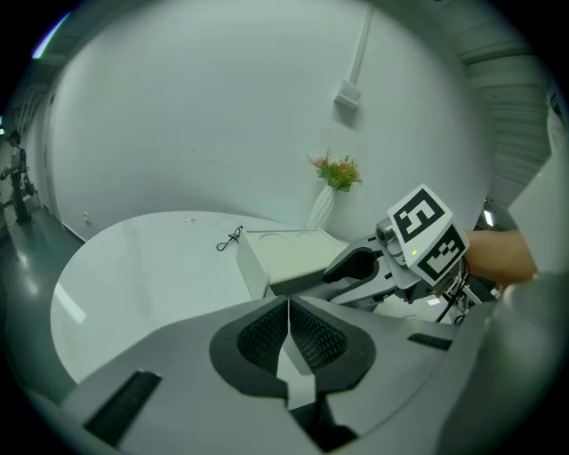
(1) please estimate depth for point [395, 158]
No need to be exact. Say it as you would aloud.
Solution: forty-seven centimetres
(2) If you measured straight from point [403, 174] to point [316, 124] with a ruler, what would you get? No need to be exact. Say it as you would aloud.
Solution: forty-seven centimetres
(3) Of point [403, 174] and point [196, 151], which one is farther from the camera?
Solution: point [403, 174]
(4) Distance of point [256, 196] from the lens? No need to be exact. Say it as you would aloud.
Solution: fifty-two centimetres
(5) Judging from the image, how far is point [307, 207] from point [220, 305]? No need to be exact. Say it as you would aloud.
Solution: forty-six centimetres
